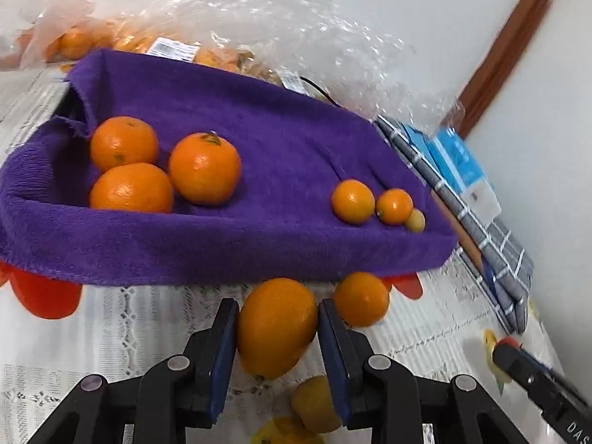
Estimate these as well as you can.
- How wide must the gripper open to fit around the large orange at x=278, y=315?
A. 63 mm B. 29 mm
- B
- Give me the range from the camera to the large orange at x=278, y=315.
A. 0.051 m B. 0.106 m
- B
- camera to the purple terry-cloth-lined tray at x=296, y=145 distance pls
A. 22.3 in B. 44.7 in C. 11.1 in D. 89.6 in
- C
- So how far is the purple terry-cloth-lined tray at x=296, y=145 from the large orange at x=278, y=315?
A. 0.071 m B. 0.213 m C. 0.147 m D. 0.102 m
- B
